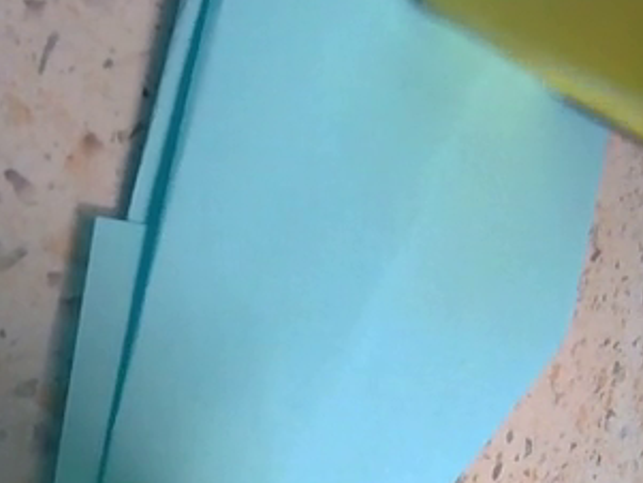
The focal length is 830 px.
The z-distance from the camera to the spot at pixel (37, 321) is 7.3 cm.
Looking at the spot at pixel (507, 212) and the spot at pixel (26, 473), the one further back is the spot at pixel (507, 212).
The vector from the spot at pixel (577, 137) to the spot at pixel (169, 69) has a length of 8.4 cm.
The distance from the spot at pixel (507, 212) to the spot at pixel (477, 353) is 2.2 cm.
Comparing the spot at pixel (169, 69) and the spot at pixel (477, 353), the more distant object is the spot at pixel (477, 353).
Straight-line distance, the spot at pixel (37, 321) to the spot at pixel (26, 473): 1.5 cm.
